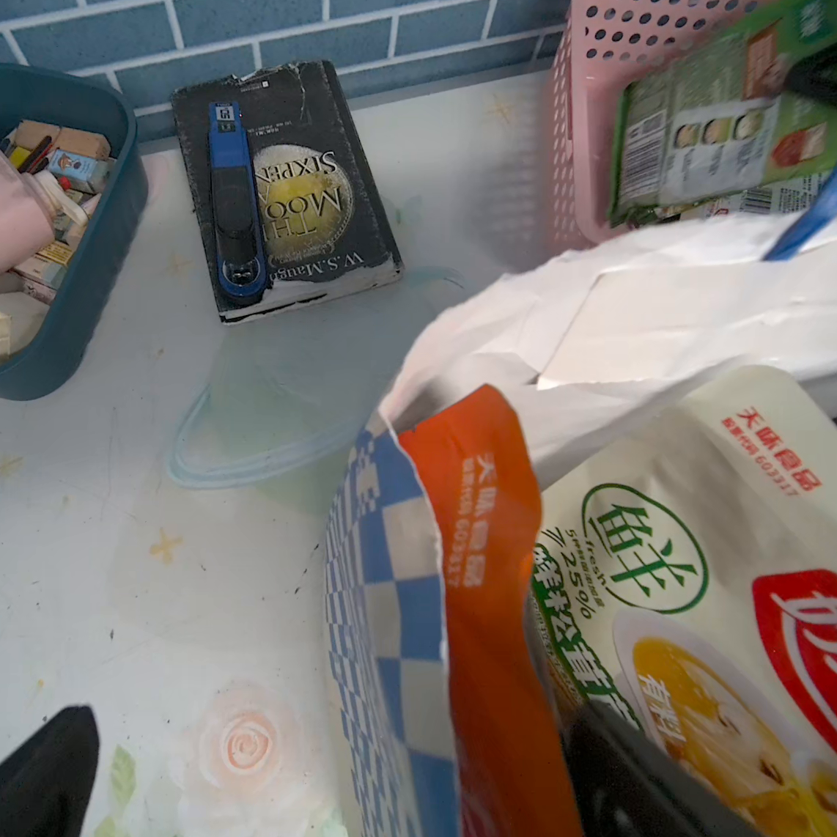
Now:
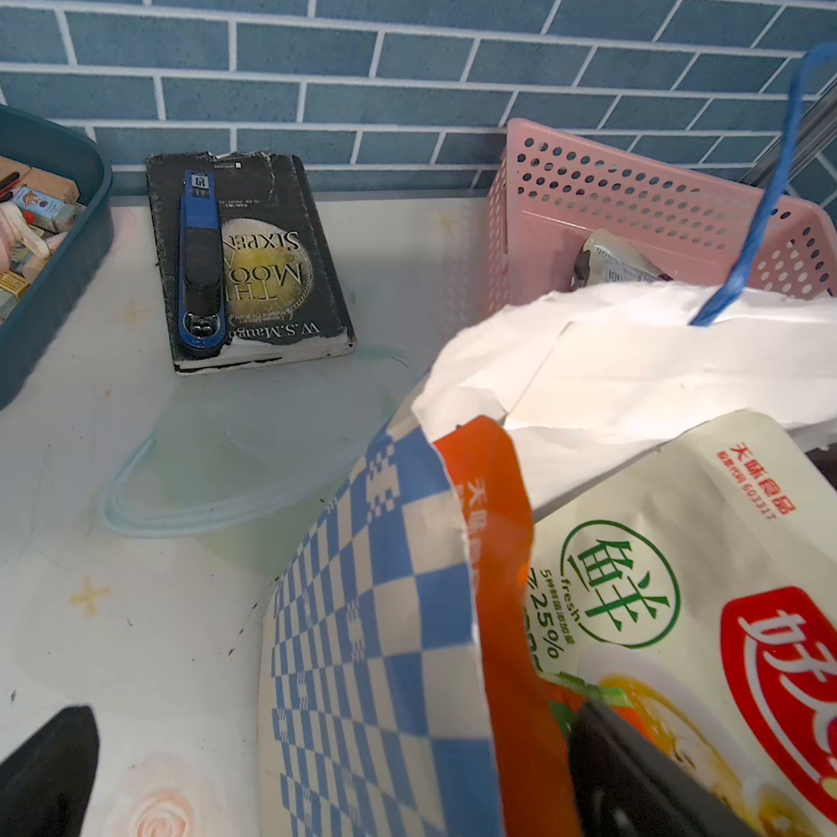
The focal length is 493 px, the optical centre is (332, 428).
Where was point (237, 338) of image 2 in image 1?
[279, 280]
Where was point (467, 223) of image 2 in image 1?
[530, 104]
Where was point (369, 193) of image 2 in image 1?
[412, 88]
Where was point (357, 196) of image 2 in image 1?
[399, 94]
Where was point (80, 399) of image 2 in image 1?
[137, 360]
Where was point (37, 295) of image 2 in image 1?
[82, 262]
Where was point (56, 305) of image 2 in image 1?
[102, 270]
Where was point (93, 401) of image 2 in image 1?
[149, 361]
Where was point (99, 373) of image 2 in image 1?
[151, 332]
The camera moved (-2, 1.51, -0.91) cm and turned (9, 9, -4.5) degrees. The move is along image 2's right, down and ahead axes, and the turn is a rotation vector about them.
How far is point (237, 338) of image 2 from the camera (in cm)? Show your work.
Same point in image 1: (279, 280)
Lens distortion: small, but non-square pixels can throw off triangulation
Depth by eye ~ 39.0 cm
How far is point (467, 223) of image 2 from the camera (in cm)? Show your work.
Same point in image 1: (530, 104)
Lens distortion: small, but non-square pixels can throw off triangulation
Depth by eye ~ 52.6 cm
